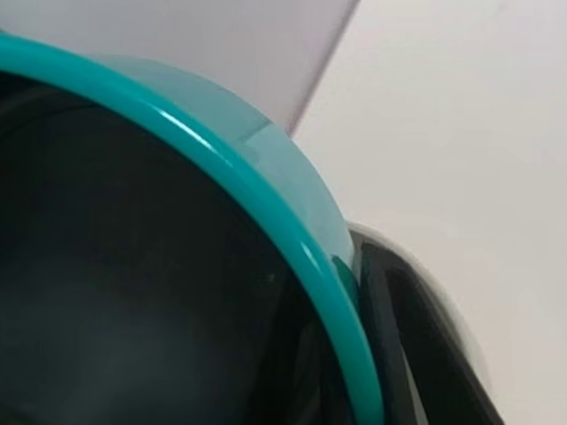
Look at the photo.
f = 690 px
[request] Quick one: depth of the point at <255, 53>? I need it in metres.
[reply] Looks like 0.283 metres.
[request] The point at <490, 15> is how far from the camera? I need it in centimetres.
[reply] It's about 26.1 centimetres away.
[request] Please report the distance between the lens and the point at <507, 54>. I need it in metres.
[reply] 0.255 metres or so.
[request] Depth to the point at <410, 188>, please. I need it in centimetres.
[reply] The point at <410, 188> sits about 25.7 centimetres away.
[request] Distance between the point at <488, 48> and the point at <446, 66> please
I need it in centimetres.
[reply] 1.6 centimetres
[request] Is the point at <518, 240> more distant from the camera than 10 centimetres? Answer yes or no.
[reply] yes
